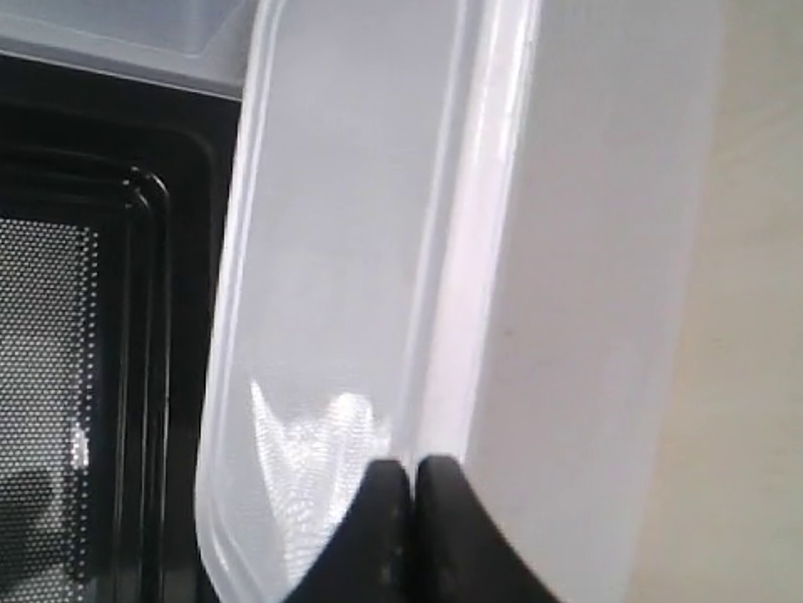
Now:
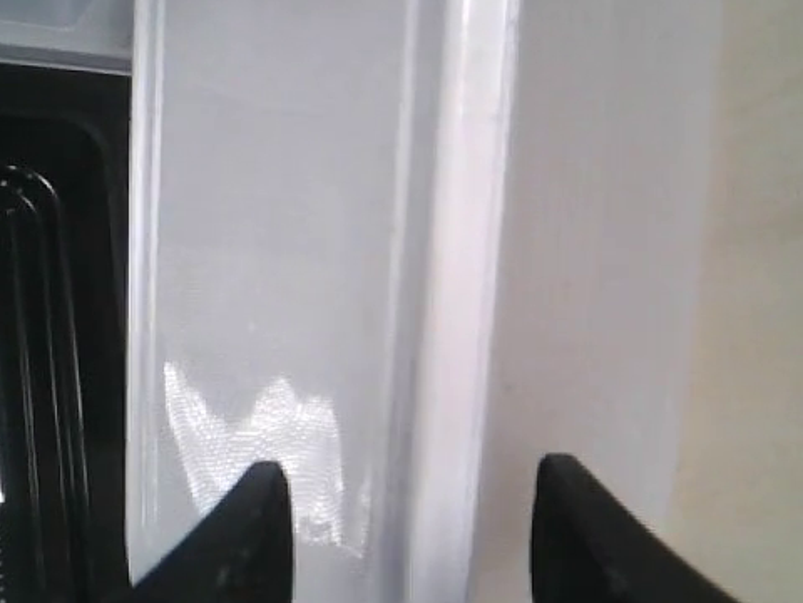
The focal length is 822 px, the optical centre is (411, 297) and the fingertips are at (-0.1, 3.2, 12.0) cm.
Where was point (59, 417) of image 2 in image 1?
[147, 407]
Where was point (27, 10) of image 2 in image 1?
[164, 38]
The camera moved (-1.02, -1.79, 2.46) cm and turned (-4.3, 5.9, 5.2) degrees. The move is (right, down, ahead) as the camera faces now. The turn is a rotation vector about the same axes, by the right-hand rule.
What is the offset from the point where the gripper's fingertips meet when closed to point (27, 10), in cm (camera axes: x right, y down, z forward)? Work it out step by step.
Match in image 1: (164, 38)
Lens distortion: small
Without the rotation = (164, 38) rotated by (4.3, -5.9, -5.2) degrees = (33, -14)
Shift in y = -14 - 10 = -24 px
Pixels from centre = -14 - 297 = -311 px
Depth = (focal length × move down - pixels from centre × move ahead) / shift = (822 × (-1.79) - (-311) × 2.46) / (-24) = (-1471.38 - (-765.06)) / (-24) = -706.32 / (-24) = 29.4 cm
Right of the camera ≈ -13.6 cm
Down from the camera ≈ -10.1 cm
From the fingertips = (right, down, depth) - fingertips = (-13.6, -10.1, 29.4) - (-0.1, 3.2, 12.0) = (-13.5, -13.3, 17.4) cm
Would closing now pinch that exact spot? no
